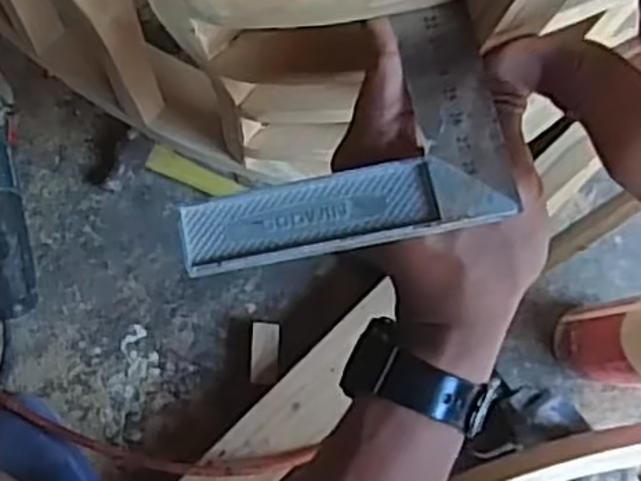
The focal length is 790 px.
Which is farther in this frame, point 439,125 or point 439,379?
point 439,379

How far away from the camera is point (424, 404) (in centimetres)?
35.1

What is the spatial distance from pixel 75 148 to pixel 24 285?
147 millimetres

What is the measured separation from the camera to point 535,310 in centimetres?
74.8

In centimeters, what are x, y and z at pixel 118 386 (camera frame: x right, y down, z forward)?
(-18.3, 13.2, 69.3)

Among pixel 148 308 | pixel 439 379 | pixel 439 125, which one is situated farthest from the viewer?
pixel 148 308

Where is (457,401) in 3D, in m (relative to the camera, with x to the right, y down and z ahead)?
(0.055, 0.069, 0.356)

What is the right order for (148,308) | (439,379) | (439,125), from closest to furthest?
(439,125) < (439,379) < (148,308)

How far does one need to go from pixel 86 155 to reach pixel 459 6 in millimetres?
479

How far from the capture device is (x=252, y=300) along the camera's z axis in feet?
2.363

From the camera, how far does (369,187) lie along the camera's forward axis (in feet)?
1.015

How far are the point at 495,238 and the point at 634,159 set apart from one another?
0.064 m

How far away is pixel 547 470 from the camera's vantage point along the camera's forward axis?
2.141 feet

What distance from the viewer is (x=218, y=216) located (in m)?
0.305

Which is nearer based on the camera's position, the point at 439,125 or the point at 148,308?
the point at 439,125

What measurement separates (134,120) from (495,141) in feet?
1.027

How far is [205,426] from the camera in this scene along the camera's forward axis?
2.283ft

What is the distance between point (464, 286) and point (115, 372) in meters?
0.444

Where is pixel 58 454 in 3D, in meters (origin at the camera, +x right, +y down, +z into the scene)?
(-0.216, 0.178, 0.626)

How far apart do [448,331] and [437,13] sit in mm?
125

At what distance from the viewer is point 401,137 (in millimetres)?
325

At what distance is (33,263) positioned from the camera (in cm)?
69.4
